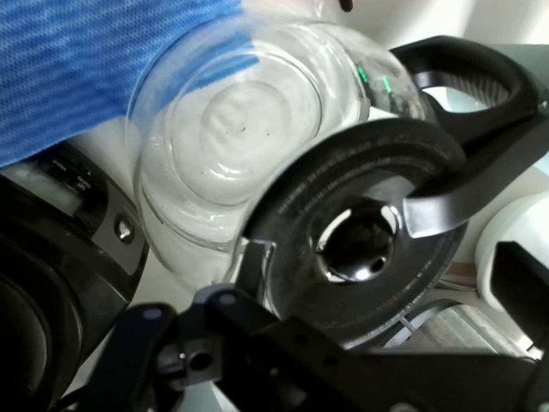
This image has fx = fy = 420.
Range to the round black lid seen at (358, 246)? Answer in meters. That's 0.153 m.
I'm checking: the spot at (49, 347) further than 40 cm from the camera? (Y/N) N
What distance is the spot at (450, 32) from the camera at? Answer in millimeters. 285 mm or so.
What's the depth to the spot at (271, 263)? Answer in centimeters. Around 14.2 cm.
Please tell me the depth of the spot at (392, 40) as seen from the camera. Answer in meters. Its depth is about 0.274 m.
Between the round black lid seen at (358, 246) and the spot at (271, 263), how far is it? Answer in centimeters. Best guess: 3.4 cm.
